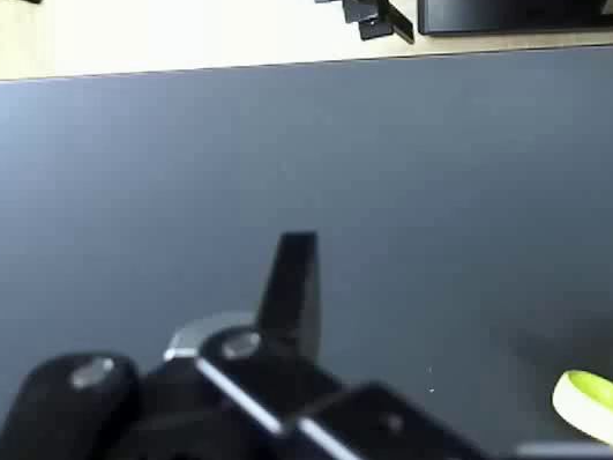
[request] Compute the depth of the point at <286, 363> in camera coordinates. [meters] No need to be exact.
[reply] 0.12
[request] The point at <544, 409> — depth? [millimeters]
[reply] 533
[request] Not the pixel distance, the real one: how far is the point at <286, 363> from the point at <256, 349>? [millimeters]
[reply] 5
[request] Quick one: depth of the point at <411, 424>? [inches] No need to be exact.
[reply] 4
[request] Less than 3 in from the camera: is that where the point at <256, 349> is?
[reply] No
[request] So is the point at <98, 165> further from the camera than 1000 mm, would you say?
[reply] No
